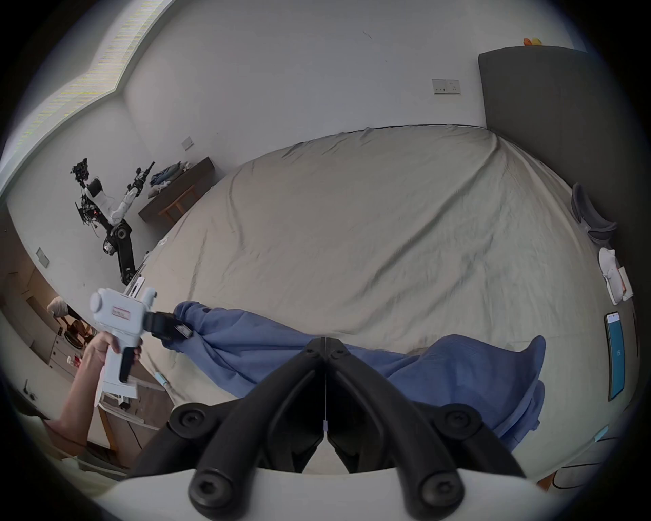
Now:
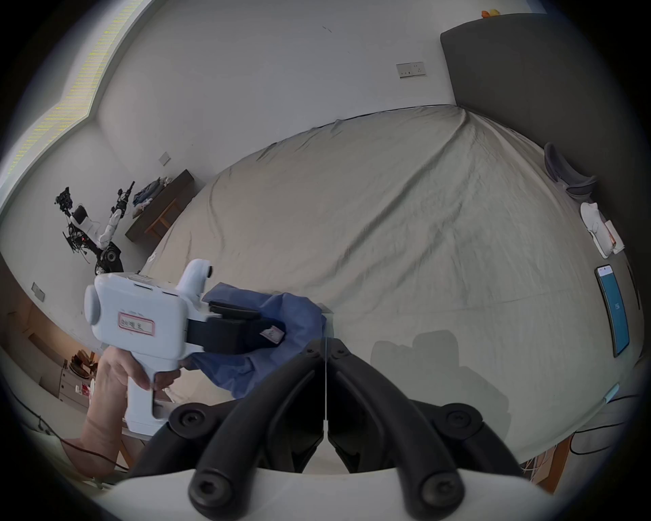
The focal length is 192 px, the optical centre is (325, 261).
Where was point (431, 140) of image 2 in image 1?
[463, 163]
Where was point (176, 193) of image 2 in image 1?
[195, 179]
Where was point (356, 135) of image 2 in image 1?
[387, 147]
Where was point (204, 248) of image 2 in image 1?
[221, 241]
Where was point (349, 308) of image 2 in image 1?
[376, 332]
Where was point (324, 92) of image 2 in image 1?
[357, 98]
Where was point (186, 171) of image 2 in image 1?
[208, 159]
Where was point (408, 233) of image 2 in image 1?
[440, 261]
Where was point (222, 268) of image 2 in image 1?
[238, 267]
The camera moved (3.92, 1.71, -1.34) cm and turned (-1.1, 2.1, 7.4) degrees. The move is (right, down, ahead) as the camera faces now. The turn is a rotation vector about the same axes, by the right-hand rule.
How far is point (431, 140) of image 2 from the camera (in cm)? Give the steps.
Same point in image 1: (463, 163)
Lens distortion: too large to triangulate
Depth ≈ 48.9 cm
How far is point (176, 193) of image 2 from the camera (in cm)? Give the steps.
Same point in image 1: (195, 179)
Lens distortion: too large to triangulate
Depth ≈ 133.5 cm
